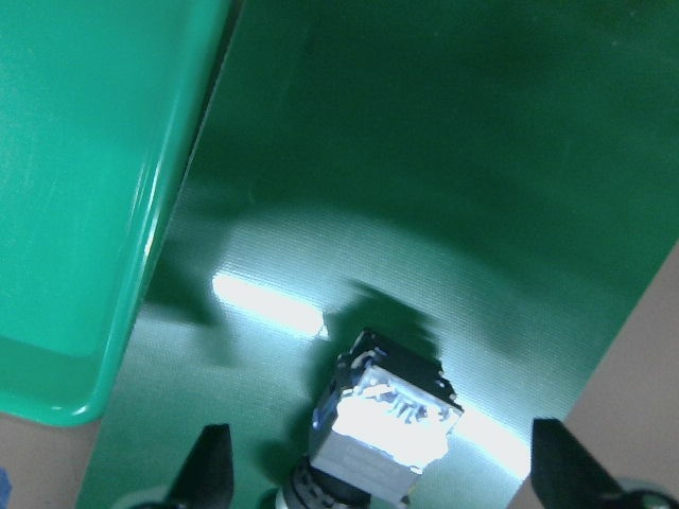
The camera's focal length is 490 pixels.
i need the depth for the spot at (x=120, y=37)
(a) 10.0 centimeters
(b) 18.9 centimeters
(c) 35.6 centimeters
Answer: (b) 18.9 centimeters
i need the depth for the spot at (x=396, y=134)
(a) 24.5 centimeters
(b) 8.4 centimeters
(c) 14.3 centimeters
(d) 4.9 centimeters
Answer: (c) 14.3 centimeters
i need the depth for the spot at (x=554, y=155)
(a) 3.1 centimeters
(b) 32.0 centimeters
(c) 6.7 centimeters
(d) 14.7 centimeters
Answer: (d) 14.7 centimeters
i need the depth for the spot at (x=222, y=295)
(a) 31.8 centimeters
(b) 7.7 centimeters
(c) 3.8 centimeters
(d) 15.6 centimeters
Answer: (d) 15.6 centimeters
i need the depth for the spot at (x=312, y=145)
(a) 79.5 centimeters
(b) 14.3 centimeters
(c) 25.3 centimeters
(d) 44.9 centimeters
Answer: (b) 14.3 centimeters
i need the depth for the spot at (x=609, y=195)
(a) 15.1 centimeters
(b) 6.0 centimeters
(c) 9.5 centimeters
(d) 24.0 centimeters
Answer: (a) 15.1 centimeters
